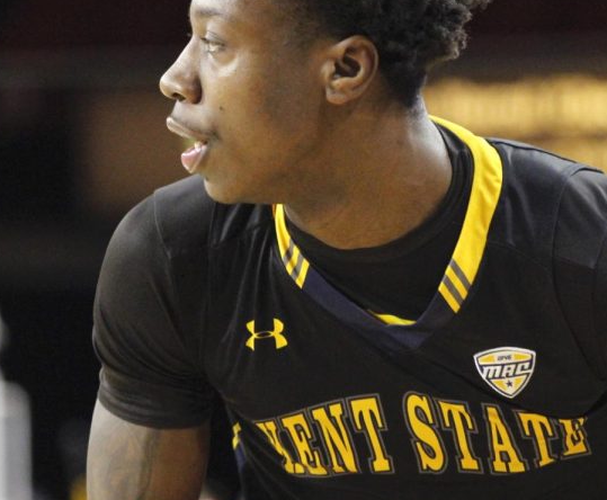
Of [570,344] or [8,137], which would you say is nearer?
[570,344]

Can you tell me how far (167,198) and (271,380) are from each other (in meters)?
0.32

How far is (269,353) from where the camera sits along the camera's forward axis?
533cm

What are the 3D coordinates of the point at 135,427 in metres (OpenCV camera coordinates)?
(-0.26, 0.27, 5.52)

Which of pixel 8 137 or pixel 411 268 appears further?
pixel 8 137

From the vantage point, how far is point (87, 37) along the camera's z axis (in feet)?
72.3

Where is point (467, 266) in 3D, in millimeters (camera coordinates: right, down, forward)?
(236, 23, 5161)

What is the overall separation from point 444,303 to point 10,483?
31.0 feet

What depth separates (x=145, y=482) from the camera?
18.1ft

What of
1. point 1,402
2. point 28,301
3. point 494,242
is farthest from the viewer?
point 28,301

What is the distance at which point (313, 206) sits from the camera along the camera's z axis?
5.16 metres

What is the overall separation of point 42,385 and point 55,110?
4528mm

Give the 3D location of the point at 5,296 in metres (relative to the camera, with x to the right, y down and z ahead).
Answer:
(-1.89, 0.30, 22.85)

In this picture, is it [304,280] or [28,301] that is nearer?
[304,280]

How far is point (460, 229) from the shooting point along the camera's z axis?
5196 mm

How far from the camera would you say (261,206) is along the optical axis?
5459 millimetres

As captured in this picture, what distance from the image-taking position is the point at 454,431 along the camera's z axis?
5.27 m

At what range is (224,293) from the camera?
5342 mm

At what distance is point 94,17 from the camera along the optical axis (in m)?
22.0

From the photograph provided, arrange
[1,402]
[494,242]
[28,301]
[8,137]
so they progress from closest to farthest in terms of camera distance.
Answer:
[494,242] → [1,402] → [8,137] → [28,301]

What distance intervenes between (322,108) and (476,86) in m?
12.6

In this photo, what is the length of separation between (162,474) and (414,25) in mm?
869

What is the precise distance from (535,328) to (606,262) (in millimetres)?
193
